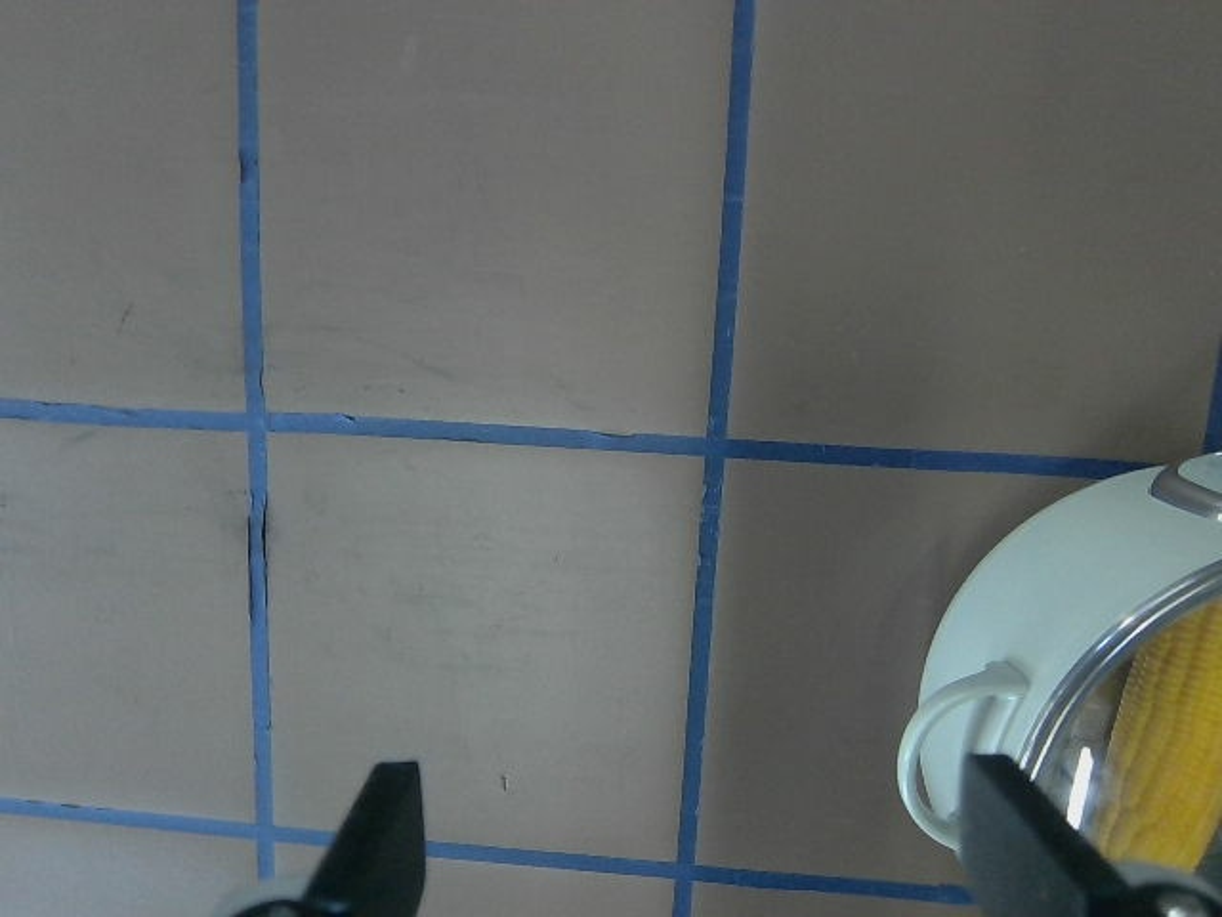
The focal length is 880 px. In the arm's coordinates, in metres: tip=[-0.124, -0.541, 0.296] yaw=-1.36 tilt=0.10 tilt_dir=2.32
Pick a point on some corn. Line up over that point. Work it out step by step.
Corn: pixel (1159, 807)
Where the gripper would land: (690, 484)
Gap right in the picture ≈ 0.194 m
Gap up in the picture ≈ -0.120 m
Picture right, in the arm's axes = (cos(yaw), sin(yaw)) = (cos(-1.36), sin(-1.36)) = (0.209, -0.978)
Picture up, in the arm's axes = (-sin(yaw), cos(yaw)) = (0.978, 0.209)
Move = gap right × picture right + gap up × picture up = 0.194 × (0.209, -0.978) + (-0.120) × (0.978, 0.209) = (-0.077, -0.215) m
Goal = tip + move = (-0.124, -0.541) + (-0.077, -0.215) = (-0.201, -0.756) m
Distance to move = √((-0.077)² + (-0.215)²) = 0.228 m
Lined up before the move (within 0.02 m)? 0.228 ≥ 0.02, so no
